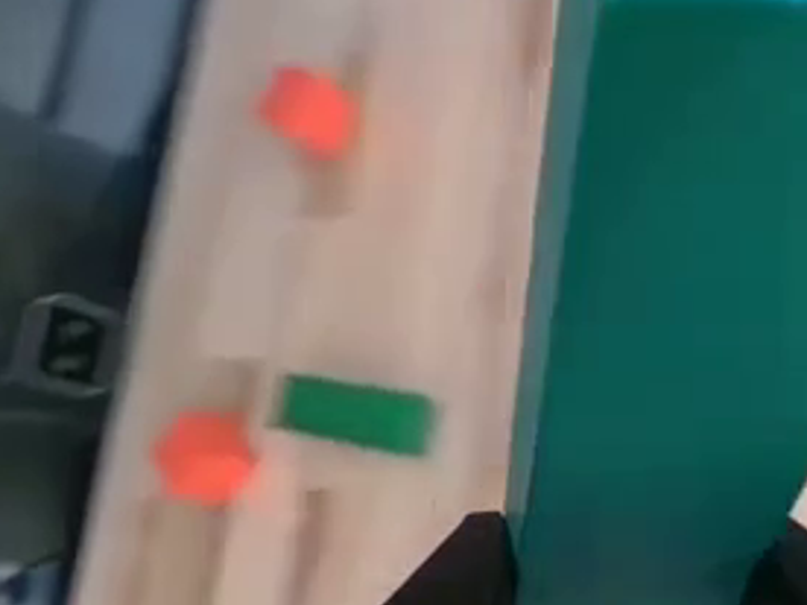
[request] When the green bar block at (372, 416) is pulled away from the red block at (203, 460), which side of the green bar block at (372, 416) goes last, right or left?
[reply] left
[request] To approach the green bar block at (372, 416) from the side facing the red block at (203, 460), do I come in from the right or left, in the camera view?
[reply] left
